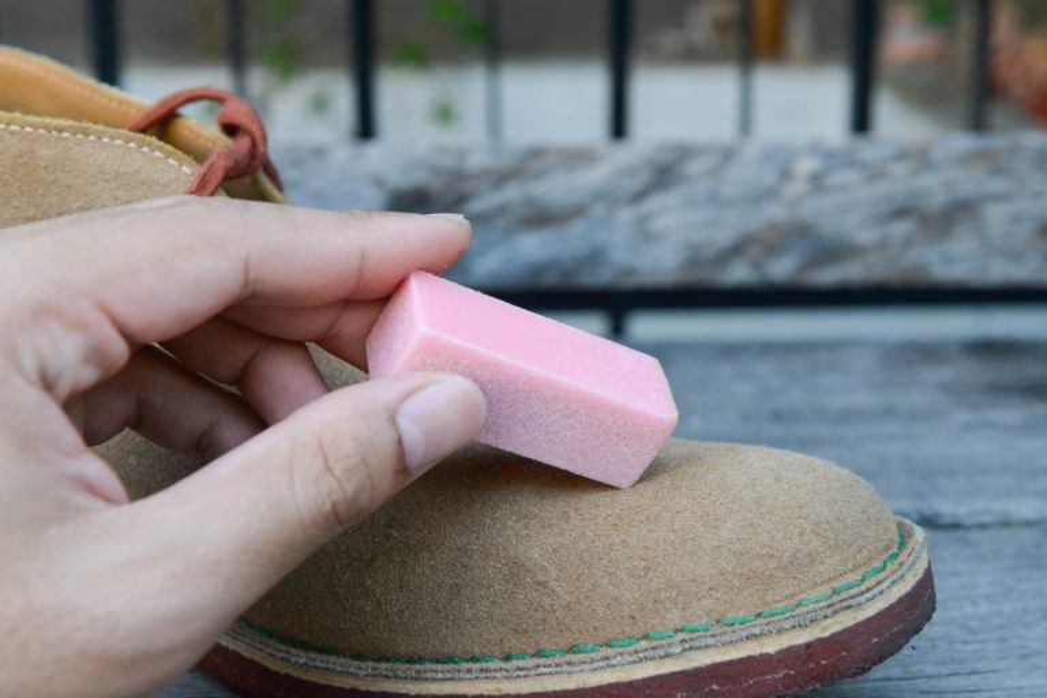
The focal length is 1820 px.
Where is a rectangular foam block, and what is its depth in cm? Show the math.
Position in the image: (530, 378)
Endpoints: (386, 307), (664, 441)
Span in pixels = √((664 - 386)² + (441 - 307)²) = 309 px
Real span ≈ 5.0 cm
Distance from the camera = focal length × real span / span in pixels = 1820 × 5.0 / 309 = 29.4 cm
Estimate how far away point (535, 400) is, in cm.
29.1
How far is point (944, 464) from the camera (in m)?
0.431
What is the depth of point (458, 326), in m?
0.287
